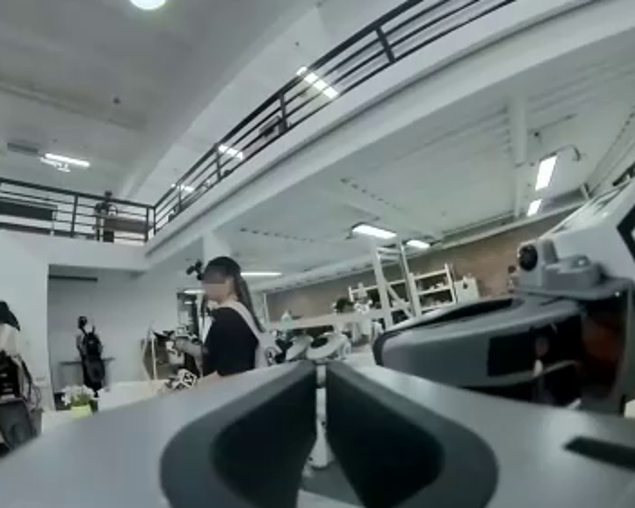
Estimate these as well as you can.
> Work out how far point (444, 122) is from point (409, 123). I need it in cm. Number only.
30
> How much distance separates the camera from point (395, 112)? I need it in cm. Number only.
184
> I'd like the distance from the camera to point (534, 13). I need it in cm. Number only.
108
> Point (418, 24) is how far from the camera? I need it in cm. Number only.
189
> What distance separates point (429, 51) from point (418, 24)? I need it in cm. Number only.
71
> Tell me the distance between point (483, 149) and point (534, 13). I need it in cm. Number only.
174
> Need the closer of point (409, 123) and point (483, 149) to the camera.
point (409, 123)
